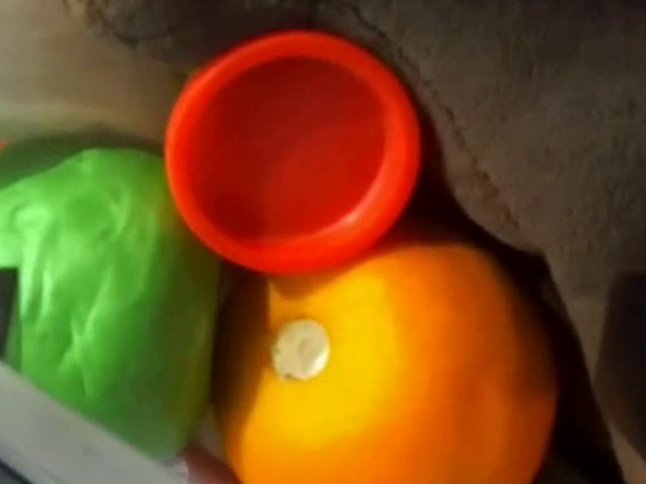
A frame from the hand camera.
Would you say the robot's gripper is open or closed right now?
I can't tell for sure, because not enough of the gripper can be made out in this view.

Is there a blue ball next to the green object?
No, there isn't

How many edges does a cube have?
12 edges

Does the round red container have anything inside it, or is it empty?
It looks empty

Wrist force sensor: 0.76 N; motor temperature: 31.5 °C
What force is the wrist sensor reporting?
0.76 N

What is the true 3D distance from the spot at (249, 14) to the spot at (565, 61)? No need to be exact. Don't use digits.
two inches

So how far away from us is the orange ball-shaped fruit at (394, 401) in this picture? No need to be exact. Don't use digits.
nine inches

